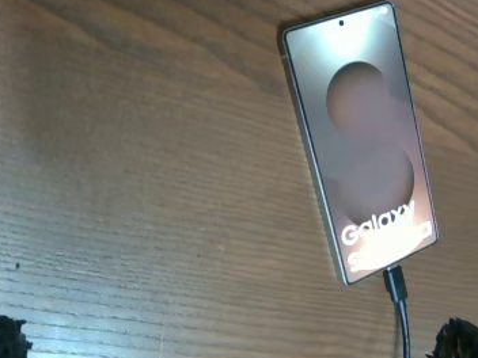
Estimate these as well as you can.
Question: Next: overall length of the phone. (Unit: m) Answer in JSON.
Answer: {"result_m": 0.160}

